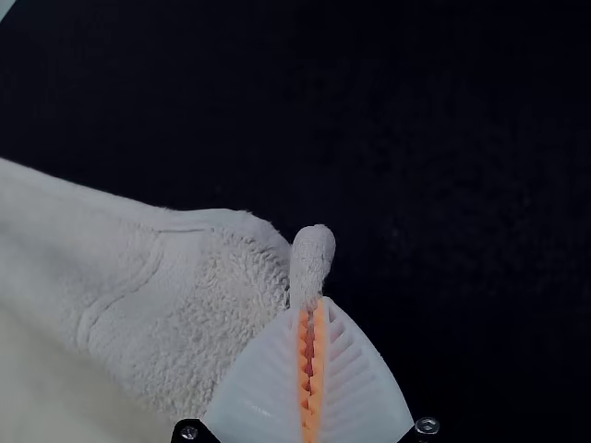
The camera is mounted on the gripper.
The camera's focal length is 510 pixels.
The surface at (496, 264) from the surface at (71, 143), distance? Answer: 287 millimetres
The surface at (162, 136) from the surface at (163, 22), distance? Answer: 115 millimetres
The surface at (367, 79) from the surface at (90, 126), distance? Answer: 198 millimetres
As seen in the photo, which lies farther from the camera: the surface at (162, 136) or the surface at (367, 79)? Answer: The surface at (162, 136)
